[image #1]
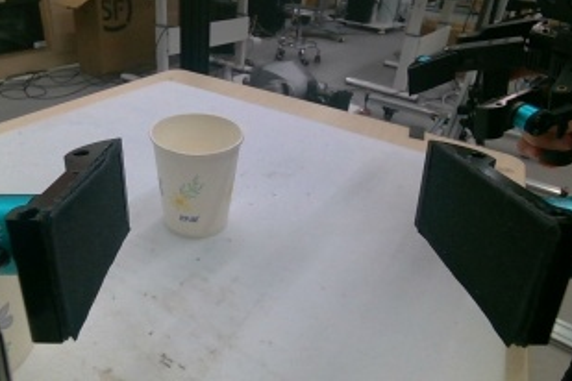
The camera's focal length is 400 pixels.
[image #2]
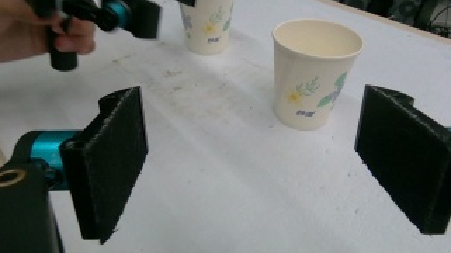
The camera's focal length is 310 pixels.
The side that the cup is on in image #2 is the right.
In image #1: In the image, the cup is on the left.
